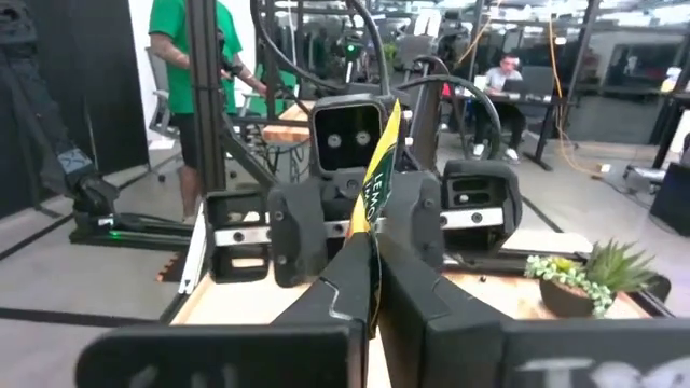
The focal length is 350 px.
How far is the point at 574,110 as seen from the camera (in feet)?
14.193

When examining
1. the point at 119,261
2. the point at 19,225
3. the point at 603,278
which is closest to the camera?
the point at 603,278

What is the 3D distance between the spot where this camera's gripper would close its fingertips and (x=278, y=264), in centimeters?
9.4

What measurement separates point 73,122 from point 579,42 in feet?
16.754

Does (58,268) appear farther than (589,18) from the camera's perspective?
No

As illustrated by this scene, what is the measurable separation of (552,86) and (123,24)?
4.408 metres

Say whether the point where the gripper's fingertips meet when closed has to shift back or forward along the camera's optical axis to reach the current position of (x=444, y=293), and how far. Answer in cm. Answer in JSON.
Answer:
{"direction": "back", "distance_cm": 4.2}

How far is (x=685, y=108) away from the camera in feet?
10.295

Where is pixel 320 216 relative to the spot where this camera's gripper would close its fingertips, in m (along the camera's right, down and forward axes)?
(-0.022, -0.006, 0.081)

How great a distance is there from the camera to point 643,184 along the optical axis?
348.2 cm

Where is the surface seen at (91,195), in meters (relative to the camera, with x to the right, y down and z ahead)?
(-0.461, 0.006, 0.636)

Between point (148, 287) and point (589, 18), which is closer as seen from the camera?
point (148, 287)

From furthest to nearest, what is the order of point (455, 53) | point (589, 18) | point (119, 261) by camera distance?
point (589, 18) > point (119, 261) > point (455, 53)

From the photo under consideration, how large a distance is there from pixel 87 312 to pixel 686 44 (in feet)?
19.038

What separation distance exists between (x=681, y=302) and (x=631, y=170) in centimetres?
221.9

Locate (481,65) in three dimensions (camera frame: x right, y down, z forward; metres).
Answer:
(1.684, -1.542, 4.215)

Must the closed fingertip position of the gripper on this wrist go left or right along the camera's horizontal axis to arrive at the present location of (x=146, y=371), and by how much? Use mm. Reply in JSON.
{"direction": "left", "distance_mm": 30}

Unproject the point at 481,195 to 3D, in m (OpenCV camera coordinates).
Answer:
(0.083, 0.002, 0.209)

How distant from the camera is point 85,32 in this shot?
2.677 metres

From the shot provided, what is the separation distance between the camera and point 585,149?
14.438 ft

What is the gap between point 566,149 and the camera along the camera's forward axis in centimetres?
444.3

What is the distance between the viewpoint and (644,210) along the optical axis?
3.097 m

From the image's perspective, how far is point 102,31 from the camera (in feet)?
9.178

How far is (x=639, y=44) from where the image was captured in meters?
3.878

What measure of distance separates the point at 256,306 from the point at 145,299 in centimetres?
158.1

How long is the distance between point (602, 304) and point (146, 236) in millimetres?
767
